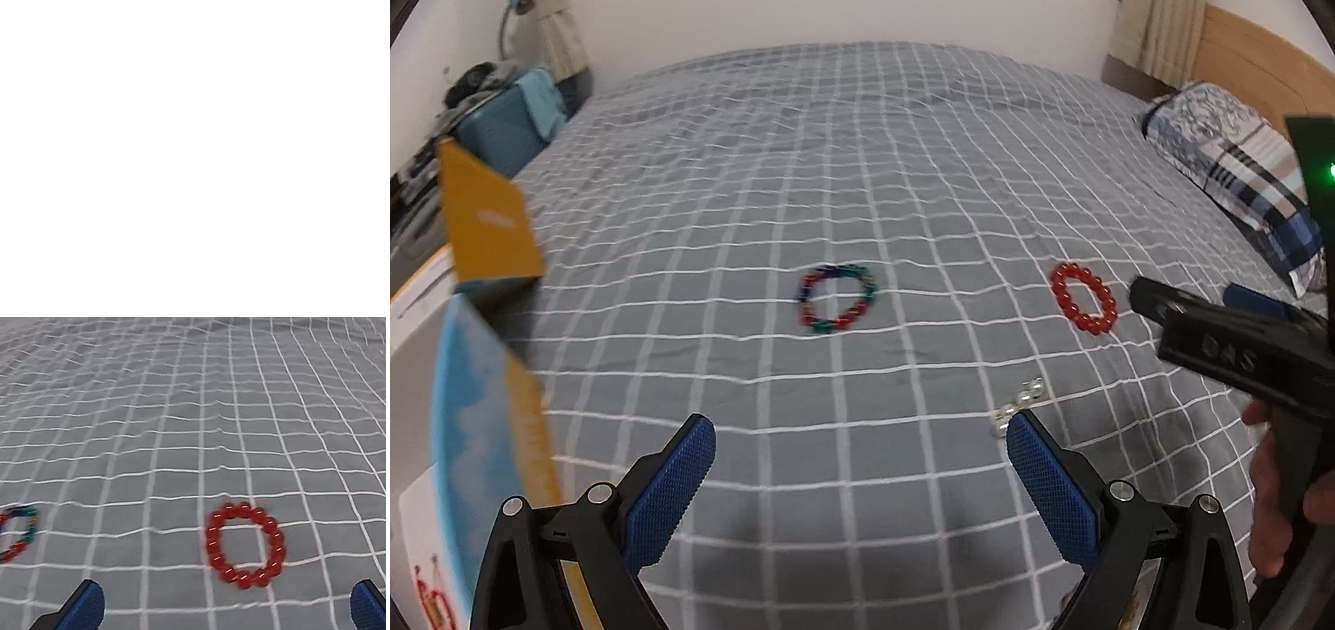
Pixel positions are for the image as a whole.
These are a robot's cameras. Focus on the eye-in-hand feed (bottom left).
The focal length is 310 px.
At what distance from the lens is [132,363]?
552mm

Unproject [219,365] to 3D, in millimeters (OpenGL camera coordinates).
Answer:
(43, 192, -523)

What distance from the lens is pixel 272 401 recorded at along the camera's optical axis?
1.400ft

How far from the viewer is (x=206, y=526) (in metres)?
0.26

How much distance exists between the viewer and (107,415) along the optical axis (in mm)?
417

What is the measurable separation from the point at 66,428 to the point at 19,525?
173 millimetres

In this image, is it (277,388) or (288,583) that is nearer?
(288,583)

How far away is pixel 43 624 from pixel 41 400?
0.49 meters

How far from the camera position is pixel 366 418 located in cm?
38.4

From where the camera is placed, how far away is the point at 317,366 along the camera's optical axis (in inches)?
20.29

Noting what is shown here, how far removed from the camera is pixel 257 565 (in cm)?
23.1

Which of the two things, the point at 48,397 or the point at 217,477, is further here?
the point at 48,397

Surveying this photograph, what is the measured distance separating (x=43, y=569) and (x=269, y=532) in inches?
7.83

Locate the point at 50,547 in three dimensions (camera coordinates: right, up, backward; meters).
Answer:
(-0.131, -0.063, -0.251)

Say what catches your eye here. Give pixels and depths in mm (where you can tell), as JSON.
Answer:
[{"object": "red bracelet", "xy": [244, 546]}, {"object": "bed", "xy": [222, 399], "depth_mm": 433}]

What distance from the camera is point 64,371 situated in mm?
564

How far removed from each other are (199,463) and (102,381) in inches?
11.71
